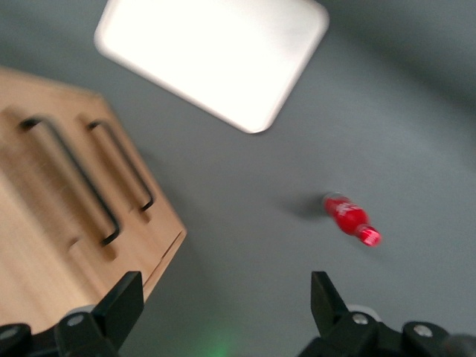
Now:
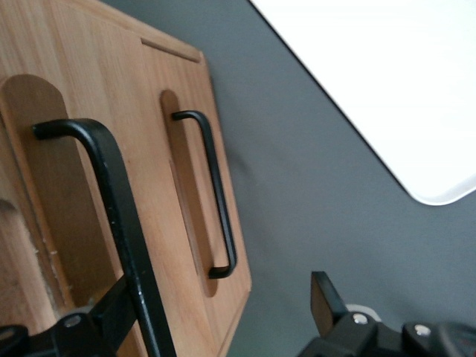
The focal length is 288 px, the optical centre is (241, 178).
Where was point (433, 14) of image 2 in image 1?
[212, 35]
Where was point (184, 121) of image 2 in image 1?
[96, 129]
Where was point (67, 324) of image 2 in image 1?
on the gripper
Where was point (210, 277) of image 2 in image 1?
[142, 210]
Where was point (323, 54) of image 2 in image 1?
[167, 72]
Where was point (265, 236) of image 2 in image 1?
[179, 194]
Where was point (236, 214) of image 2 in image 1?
[155, 187]
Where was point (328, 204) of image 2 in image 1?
[207, 157]
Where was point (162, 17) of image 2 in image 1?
[62, 81]
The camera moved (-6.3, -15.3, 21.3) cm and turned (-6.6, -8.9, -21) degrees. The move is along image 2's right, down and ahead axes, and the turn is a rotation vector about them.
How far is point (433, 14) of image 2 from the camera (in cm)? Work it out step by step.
Match in image 1: (212, 35)
Lens distortion: small
Without the rotation = (212, 35) rotated by (6.6, 8.9, 21) degrees = (319, -3)
Shift in x = 319 - 433 = -114 px
Pixels from centre = 319 - 241 = 78 px
Depth = (focal length · move right - pixels from centre · move ahead) / shift = (288 · (-6.3) - 78 · 21.3) / (-114) = (-1814.4 - 1661.4) / (-114) = -3475.8 / (-114) = 30.5 cm
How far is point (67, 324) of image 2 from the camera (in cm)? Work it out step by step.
Match in image 1: it moves with the camera, so can't triangulate
Depth ≈ 9.5 cm
